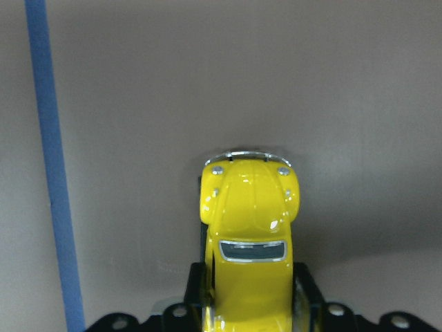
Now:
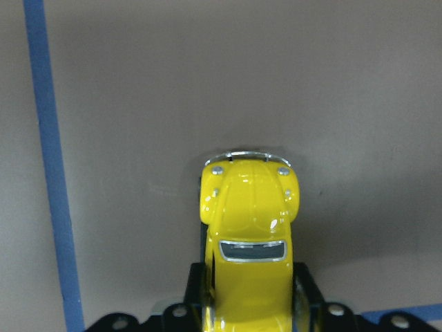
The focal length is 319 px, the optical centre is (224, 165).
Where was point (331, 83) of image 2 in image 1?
[341, 151]
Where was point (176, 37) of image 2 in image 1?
[186, 107]
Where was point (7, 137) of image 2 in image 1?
[16, 205]
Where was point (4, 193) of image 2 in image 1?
[13, 259]
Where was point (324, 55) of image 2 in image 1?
[333, 124]
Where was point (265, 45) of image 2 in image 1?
[275, 115]
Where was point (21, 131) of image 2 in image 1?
[30, 199]
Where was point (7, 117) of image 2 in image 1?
[17, 185]
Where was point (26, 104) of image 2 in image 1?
[36, 171]
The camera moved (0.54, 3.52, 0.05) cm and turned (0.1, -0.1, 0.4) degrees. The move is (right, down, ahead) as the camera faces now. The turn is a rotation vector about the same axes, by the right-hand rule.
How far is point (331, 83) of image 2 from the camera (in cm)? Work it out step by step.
Same point in image 1: (341, 151)
Lens distortion: small
With the camera's turn undone = (341, 151) rotated by (-0.1, 0.1, -0.4) degrees = (342, 151)
Disparity in y = 151 − 83 = 68 px
Pixels from centre = 151 − 165 = -14 px
Depth = (focal length × move down − pixels from centre × move ahead) ÷ disparity = (319 × 3.52 − (-14) × 0.05) ÷ 68 = (1122.88 − (-0.7)) ÷ 68 = 1123.58 ÷ 68 = 16.5 cm
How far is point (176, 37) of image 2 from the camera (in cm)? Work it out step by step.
Same point in image 1: (186, 107)
Lens distortion: small
With the camera's turn undone = (186, 107) rotated by (-0.1, 0.1, -0.4) degrees = (186, 108)
Disparity in y = 108 − 37 = 71 px
Pixels from centre = 108 − 165 = -57 px
Depth = (focal length × move down − pixels from centre × move ahead) ÷ disparity = (319 × 3.52 − (-57) × 0.05) ÷ 71 = (1122.88 − (-2.85)) ÷ 71 = 1125.73 ÷ 71 = 15.9 cm
